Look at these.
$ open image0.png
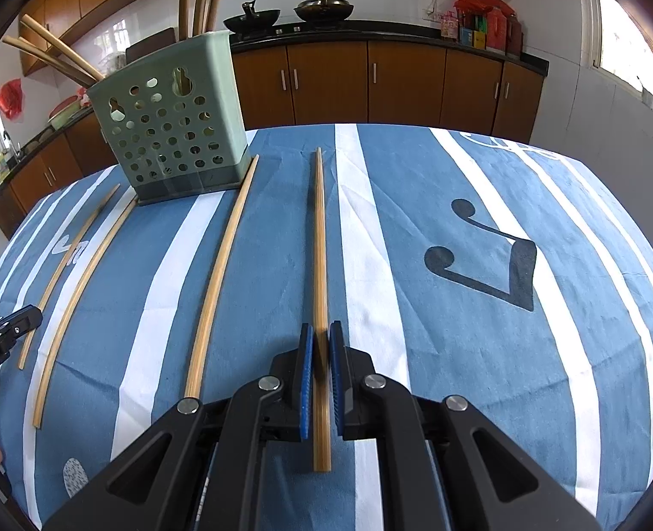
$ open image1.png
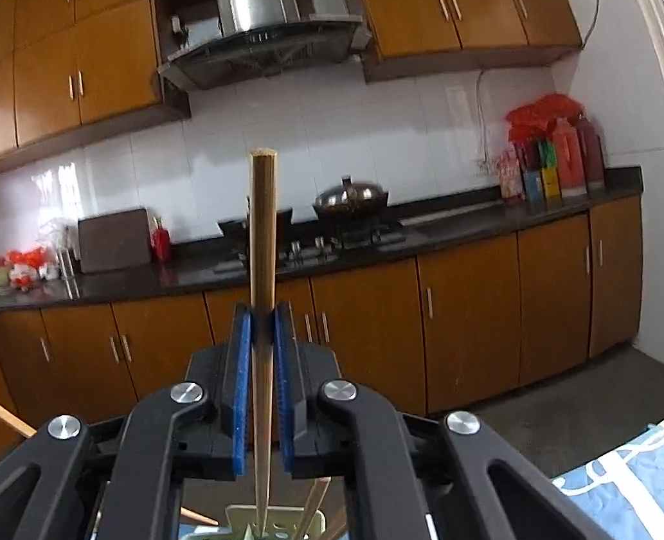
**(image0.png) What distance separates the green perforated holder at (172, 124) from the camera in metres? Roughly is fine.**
0.17 m.

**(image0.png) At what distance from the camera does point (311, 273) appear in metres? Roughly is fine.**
0.16 m.

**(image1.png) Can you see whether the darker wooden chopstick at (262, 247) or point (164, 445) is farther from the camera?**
The darker wooden chopstick at (262, 247).

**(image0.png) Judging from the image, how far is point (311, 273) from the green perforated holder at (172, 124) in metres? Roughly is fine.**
0.17 m.

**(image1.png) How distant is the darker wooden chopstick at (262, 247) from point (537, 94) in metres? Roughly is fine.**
2.33 m.

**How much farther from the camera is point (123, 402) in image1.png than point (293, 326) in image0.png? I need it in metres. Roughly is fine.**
1.32 m.

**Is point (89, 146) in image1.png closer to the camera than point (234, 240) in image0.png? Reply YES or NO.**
NO.

